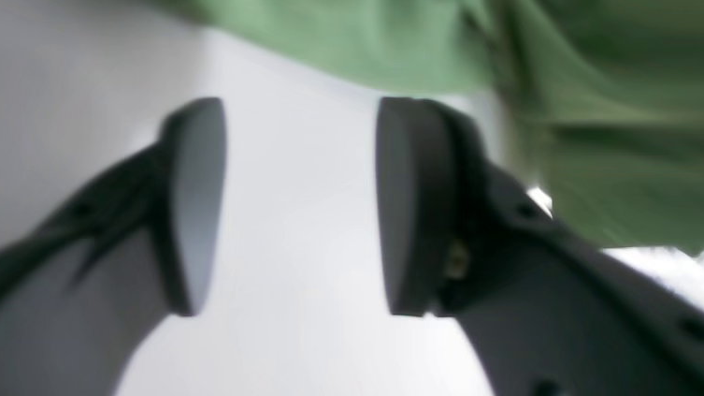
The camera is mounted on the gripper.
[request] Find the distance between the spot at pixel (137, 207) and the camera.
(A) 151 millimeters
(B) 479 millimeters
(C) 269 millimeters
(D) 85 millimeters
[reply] D
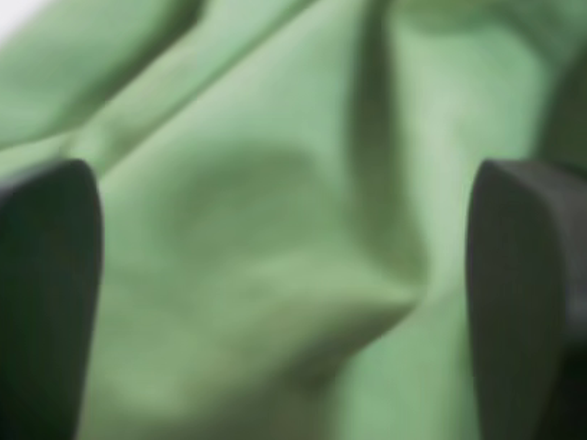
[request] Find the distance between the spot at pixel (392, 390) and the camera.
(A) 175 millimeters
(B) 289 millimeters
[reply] A
